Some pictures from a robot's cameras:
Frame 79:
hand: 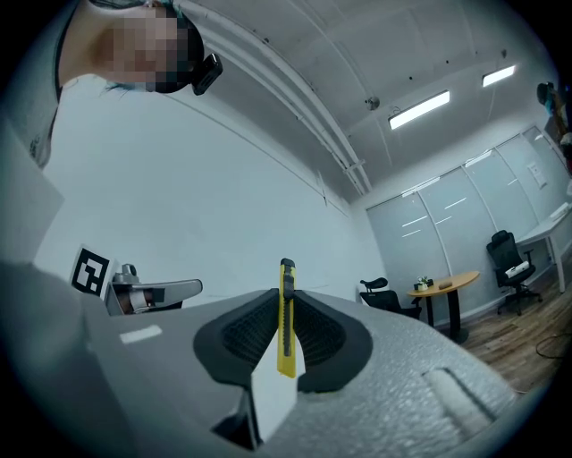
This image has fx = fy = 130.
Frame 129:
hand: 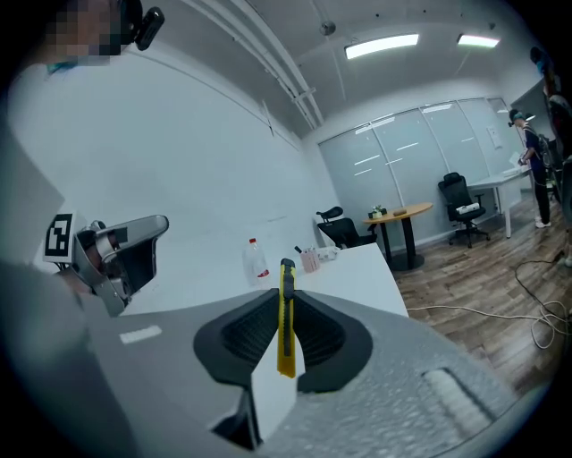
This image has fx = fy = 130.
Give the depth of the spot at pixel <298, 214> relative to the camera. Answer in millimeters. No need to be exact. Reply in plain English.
1328 mm from the camera.
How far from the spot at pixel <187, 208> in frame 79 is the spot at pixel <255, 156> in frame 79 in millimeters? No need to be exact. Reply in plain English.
671 mm or so.
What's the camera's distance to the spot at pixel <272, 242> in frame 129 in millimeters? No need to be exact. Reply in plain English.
Roughly 863 mm from the viewpoint.
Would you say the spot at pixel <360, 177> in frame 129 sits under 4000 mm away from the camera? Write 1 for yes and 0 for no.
1
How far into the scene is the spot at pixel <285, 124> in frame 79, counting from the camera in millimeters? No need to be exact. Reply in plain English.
Estimated at 1763 mm.
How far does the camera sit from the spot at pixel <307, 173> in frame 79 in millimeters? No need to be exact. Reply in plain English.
It's 1599 mm away.
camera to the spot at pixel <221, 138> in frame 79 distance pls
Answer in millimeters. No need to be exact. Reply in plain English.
I'd estimate 766 mm.
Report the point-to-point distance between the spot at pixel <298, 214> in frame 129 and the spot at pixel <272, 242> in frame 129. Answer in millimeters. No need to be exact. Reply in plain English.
It comes to 557 mm.
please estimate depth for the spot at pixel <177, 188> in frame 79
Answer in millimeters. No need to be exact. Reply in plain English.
I'd say 484 mm.
